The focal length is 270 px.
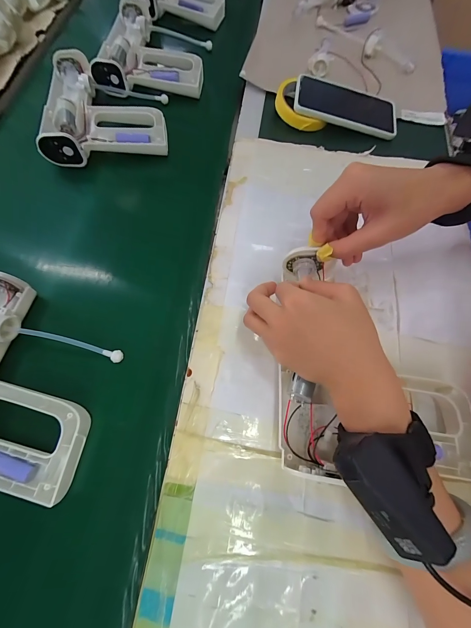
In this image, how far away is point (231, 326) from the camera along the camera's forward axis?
315 mm

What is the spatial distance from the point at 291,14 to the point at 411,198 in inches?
24.66

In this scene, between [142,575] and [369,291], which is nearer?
[142,575]

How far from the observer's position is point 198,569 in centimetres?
23.4

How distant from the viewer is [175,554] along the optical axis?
0.238 metres

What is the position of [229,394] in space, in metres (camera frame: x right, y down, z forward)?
(-0.006, 0.085, 0.290)

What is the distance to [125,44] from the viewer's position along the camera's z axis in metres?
0.506

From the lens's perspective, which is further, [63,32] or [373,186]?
[63,32]

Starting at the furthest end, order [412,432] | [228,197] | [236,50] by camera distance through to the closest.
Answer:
[236,50]
[228,197]
[412,432]

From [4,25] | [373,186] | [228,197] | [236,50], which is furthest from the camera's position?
[236,50]

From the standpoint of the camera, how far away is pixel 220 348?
1.002 feet

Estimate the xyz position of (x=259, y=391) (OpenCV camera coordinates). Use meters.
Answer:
(0.026, 0.083, 0.295)

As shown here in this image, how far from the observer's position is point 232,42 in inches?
23.75

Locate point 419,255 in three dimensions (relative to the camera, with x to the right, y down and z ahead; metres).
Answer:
(0.244, -0.078, 0.363)

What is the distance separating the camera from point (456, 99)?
0.639 meters

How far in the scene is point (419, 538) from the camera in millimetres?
151

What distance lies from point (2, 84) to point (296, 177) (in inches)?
22.04

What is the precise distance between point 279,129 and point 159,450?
49.0 centimetres

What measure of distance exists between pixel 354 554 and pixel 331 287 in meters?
0.235

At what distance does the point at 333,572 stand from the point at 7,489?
29.9 cm

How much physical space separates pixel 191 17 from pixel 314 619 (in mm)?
970

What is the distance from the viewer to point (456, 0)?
652 mm

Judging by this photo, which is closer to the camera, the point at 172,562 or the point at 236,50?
the point at 172,562
